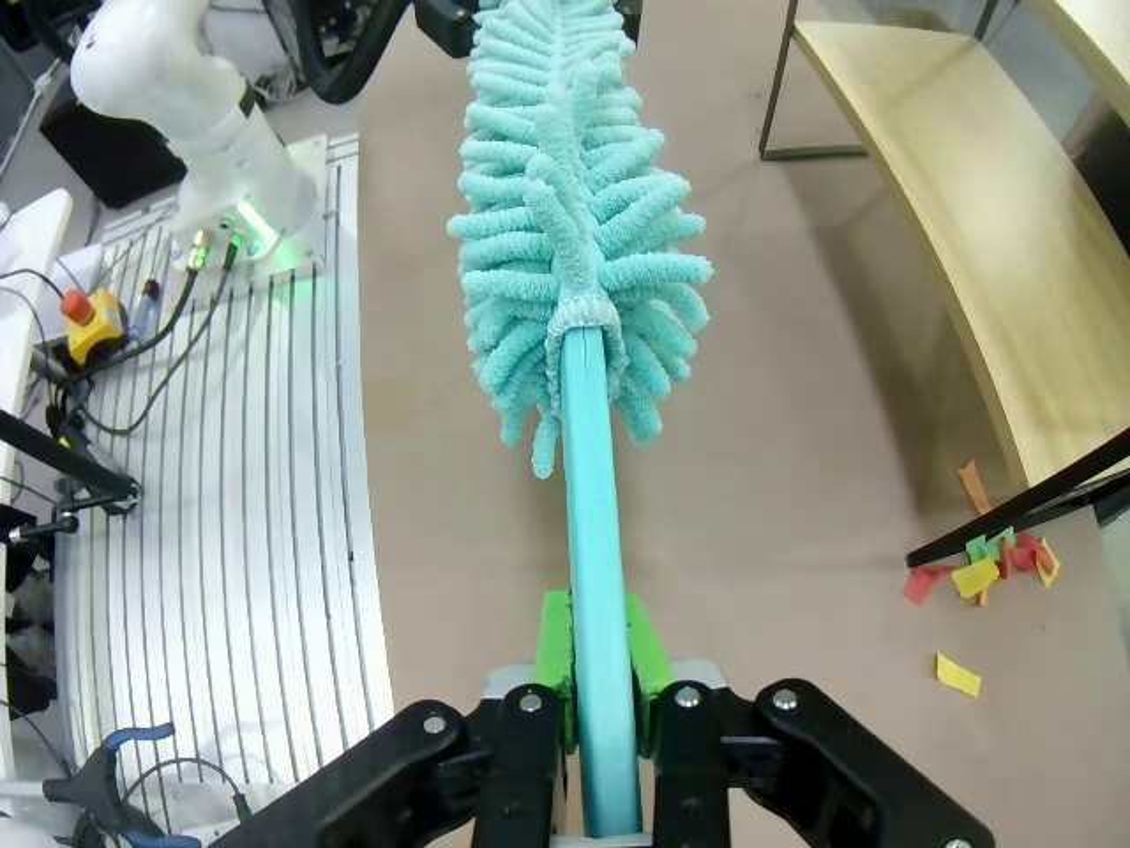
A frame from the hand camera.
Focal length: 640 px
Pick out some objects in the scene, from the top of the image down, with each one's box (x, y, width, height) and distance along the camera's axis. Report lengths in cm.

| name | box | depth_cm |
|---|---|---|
| wooden shelf | [796, 23, 334, 463] | 31.7 |
| black box | [39, 81, 146, 127] | 168.0 |
| orange paper scrap | [957, 461, 34, 53] | 43.5 |
| red paper scrap | [1010, 546, 26, 26] | 40.6 |
| yellow paper scrap | [952, 558, 47, 41] | 40.4 |
| red paper scrap | [904, 565, 49, 41] | 41.3 |
| yellow paper scrap | [936, 654, 46, 44] | 38.5 |
| blue-handled clamp | [42, 723, 159, 125] | 40.1 |

